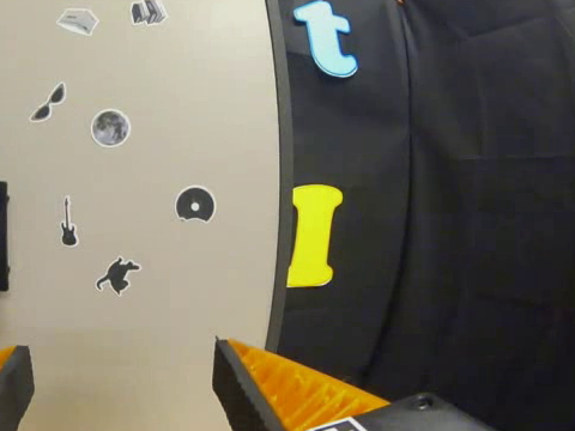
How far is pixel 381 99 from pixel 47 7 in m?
0.918

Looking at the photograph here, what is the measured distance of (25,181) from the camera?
1.186ft

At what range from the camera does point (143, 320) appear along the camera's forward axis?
16.44 inches

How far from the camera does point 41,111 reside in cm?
36.0

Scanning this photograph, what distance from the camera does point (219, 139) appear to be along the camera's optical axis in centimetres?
42.0

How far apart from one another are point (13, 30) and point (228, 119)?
30.8 cm

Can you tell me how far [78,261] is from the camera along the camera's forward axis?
38.9cm

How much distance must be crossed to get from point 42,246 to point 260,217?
0.256 metres

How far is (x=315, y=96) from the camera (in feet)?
3.243

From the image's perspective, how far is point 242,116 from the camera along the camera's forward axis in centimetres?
42.4

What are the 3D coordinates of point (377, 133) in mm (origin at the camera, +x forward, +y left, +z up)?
(1062, -271, 244)

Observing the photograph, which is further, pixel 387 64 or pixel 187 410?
pixel 387 64

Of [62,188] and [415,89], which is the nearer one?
[62,188]

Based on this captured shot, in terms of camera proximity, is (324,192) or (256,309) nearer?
(256,309)

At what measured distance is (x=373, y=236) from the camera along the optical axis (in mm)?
1082

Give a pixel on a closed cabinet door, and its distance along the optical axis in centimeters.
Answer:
[131,212], 40.1 centimeters

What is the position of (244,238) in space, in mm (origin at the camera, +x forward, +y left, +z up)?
(436, 48, -30)

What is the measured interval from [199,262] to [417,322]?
89.8cm
